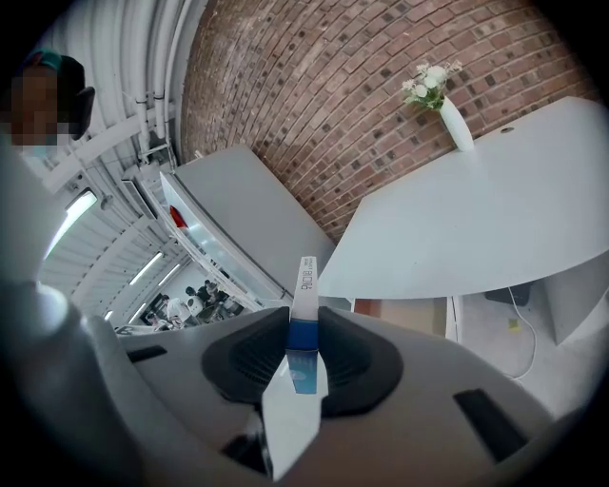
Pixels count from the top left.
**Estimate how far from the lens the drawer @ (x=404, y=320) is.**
14.5 in from the camera.

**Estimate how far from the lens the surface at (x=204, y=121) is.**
35.1 in from the camera.

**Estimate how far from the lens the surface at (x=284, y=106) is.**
23.6 in from the camera.

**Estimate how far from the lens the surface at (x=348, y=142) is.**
23.7 in from the camera.

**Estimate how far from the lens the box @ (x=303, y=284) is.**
5.4 in from the camera.

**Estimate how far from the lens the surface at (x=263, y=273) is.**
25.8 in from the camera.

